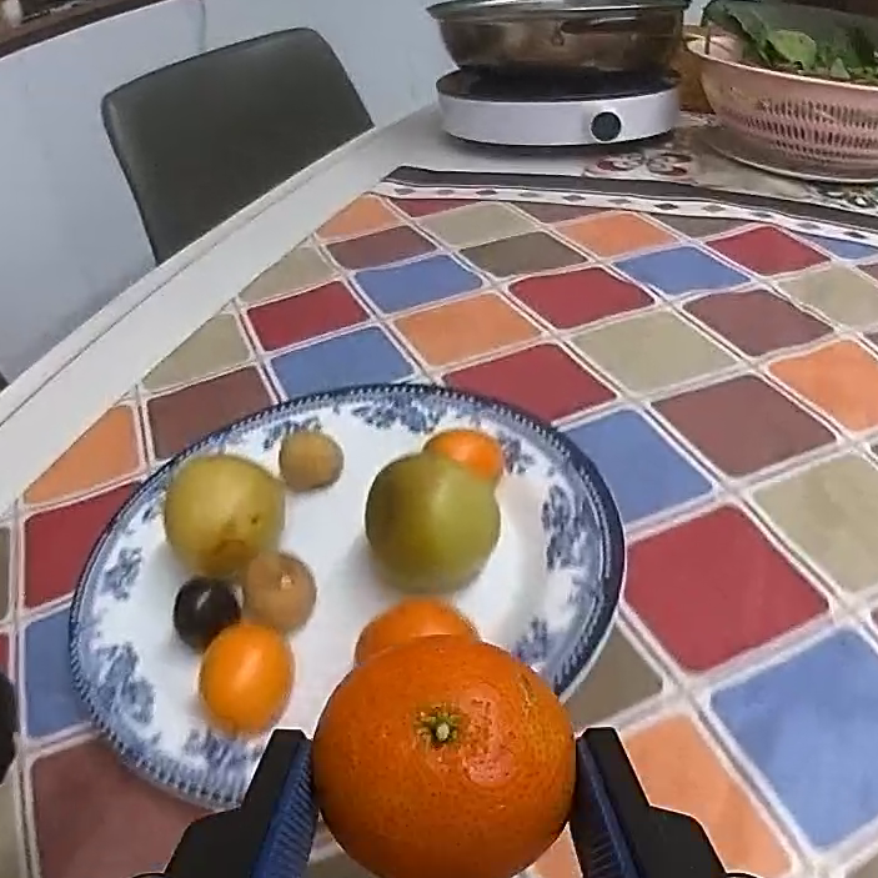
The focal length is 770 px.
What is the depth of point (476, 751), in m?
0.104
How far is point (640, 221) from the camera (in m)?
0.521
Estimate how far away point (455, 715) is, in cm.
10.7
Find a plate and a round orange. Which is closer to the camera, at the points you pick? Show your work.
Plate: at (545, 592), depth: about 26.9 cm
Round orange: at (246, 666), depth: about 23.9 cm
Compare the depths: 23.9 < 26.9
Closer: round orange
